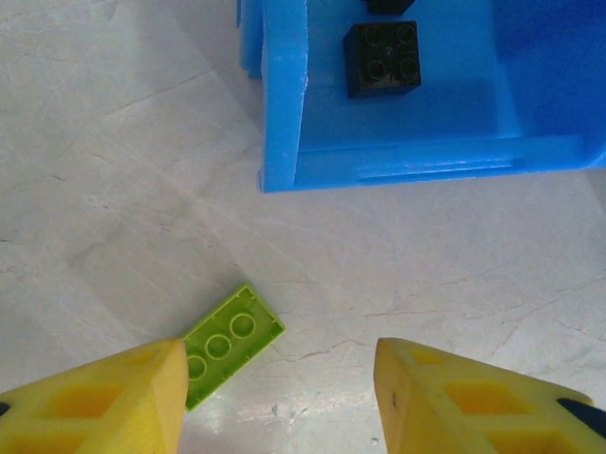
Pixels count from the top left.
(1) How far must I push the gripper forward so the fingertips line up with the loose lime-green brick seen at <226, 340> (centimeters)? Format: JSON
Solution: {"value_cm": 8.6}
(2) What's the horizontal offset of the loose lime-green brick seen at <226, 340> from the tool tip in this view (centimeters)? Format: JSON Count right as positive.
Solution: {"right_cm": -2.6}
